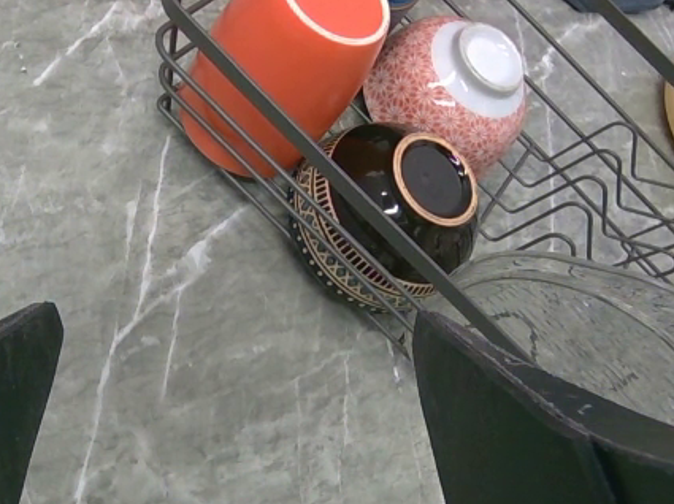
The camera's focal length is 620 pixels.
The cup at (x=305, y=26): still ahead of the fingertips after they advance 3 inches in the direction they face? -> yes
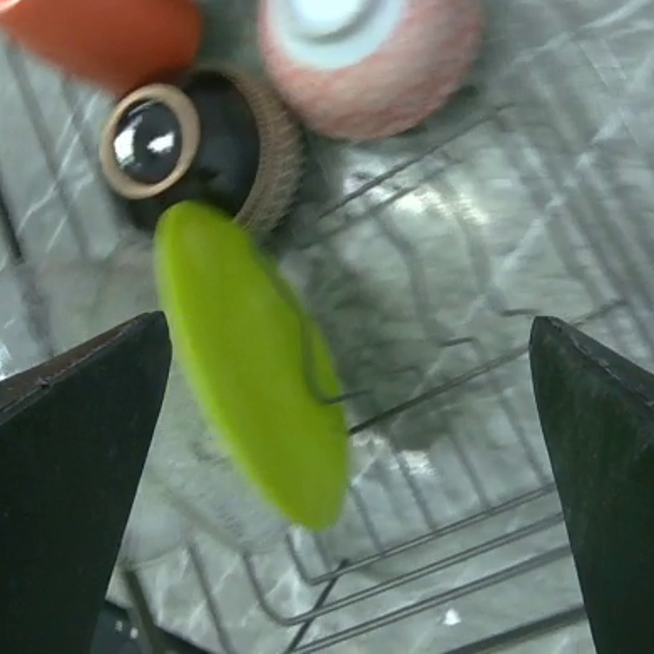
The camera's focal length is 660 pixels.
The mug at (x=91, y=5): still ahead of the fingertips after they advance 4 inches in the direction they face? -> yes
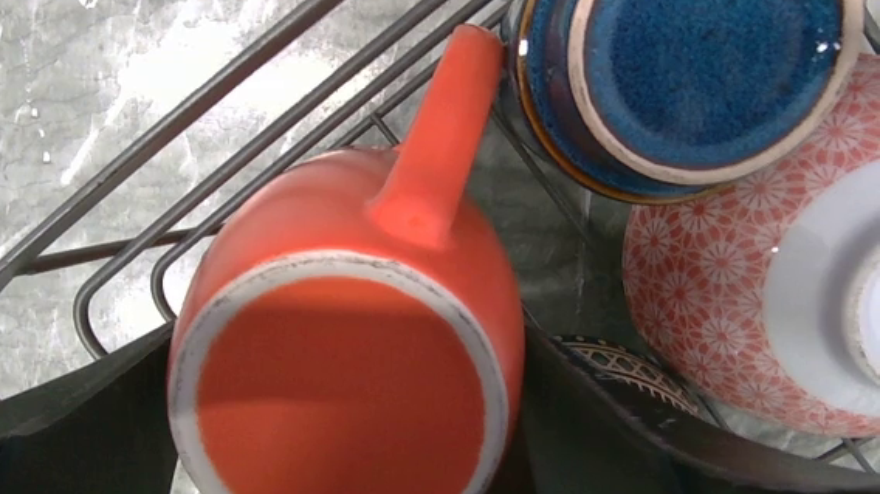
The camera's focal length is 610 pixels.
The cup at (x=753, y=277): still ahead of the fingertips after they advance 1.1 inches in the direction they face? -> no
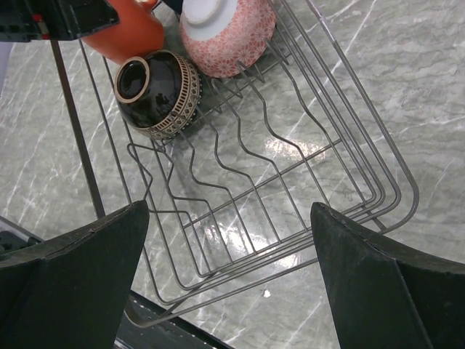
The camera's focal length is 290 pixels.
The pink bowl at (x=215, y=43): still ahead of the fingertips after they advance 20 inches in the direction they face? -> no
